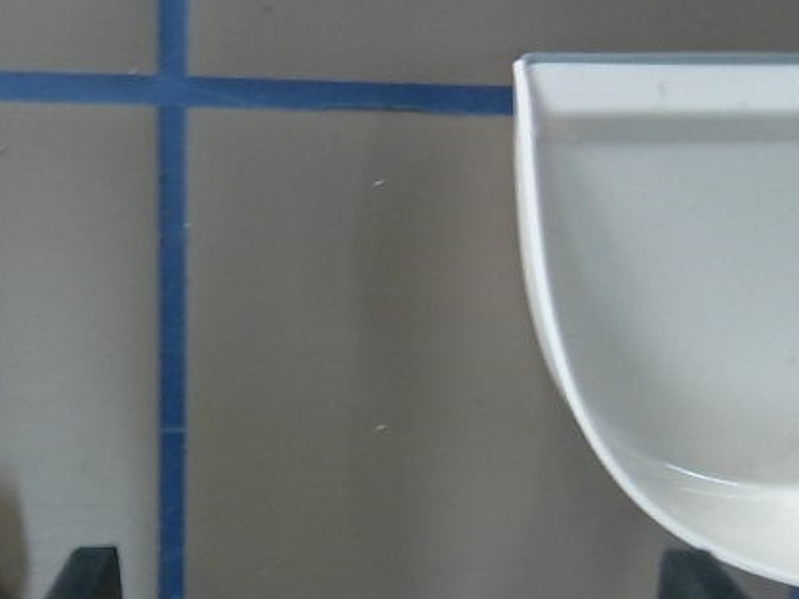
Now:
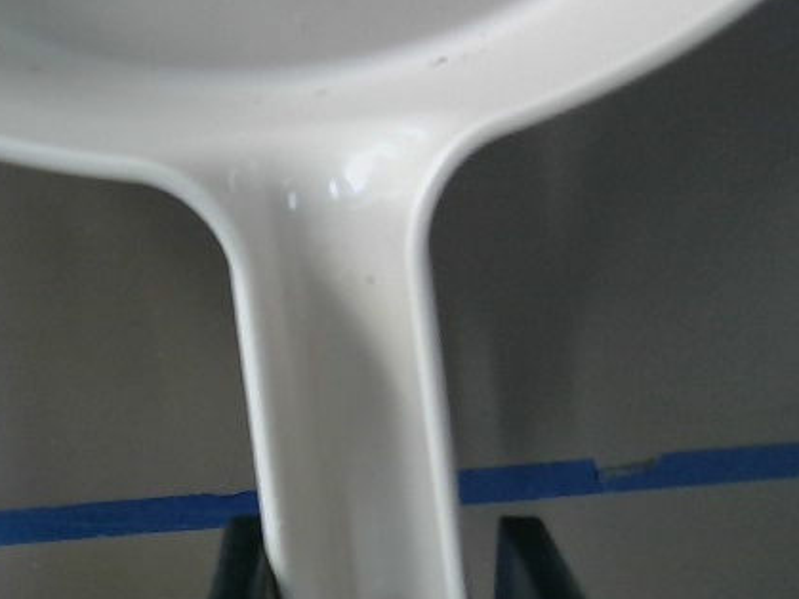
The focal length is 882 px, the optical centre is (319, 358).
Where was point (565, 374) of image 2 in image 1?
out of view
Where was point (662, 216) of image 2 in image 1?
out of view
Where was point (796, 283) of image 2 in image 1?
out of view
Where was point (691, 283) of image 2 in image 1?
out of view
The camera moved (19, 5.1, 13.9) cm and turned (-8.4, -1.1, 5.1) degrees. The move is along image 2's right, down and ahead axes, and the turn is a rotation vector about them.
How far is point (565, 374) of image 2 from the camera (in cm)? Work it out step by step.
In image 1: out of view, so can't triangulate
Depth by eye ≈ 20.7 cm
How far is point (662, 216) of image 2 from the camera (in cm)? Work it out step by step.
In image 1: out of view, so can't triangulate
Depth by eye ≈ 19.8 cm
